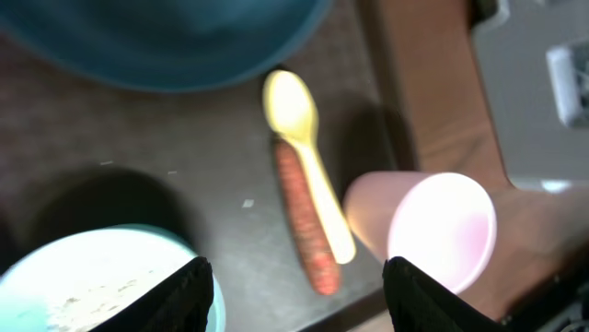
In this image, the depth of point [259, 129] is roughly 222mm.
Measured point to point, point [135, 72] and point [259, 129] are 88mm apart.
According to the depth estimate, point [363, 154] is 249mm from the camera.
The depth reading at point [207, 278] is 92mm.
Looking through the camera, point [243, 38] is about 203mm away.
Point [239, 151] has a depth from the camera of 219mm.
